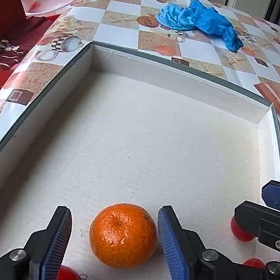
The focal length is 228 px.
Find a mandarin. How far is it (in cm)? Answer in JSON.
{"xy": [122, 240], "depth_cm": 11.1}
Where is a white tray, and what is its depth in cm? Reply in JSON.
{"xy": [171, 67], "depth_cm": 21.6}
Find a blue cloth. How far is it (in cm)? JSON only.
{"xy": [201, 19], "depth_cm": 33.3}
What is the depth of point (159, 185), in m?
0.170
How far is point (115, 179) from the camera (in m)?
0.170
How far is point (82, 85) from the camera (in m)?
0.229
